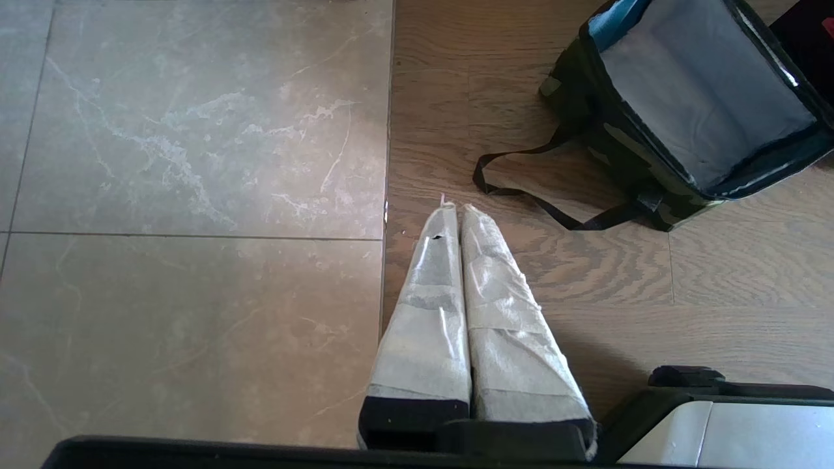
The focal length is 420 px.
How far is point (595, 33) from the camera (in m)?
0.557
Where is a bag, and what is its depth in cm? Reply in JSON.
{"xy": [675, 90], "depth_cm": 67.2}
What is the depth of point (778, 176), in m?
0.499
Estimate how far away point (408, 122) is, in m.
0.701
